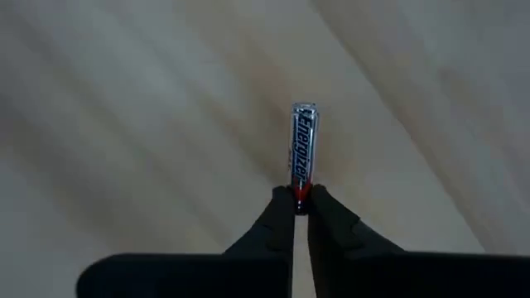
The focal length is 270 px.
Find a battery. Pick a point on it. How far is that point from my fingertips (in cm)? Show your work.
Where the fingertips would meet: at (293, 196), depth ≈ 10.9 cm
Battery: at (304, 112), depth ≈ 9.1 cm
Forward = object depth - fingertip depth = 9.1 - 10.9 = -1.8 cm
Right of the fingertips ≈ 0.2 cm
Down from the fingertips ≈ -3.2 cm
Distance = √(forward² + right² + down²) = √((-1.8)² + 0.2² + (-3.2)²) = 3.7 cm
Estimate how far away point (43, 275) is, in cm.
13.8
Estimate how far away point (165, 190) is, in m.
0.120
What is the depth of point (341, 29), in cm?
9.6
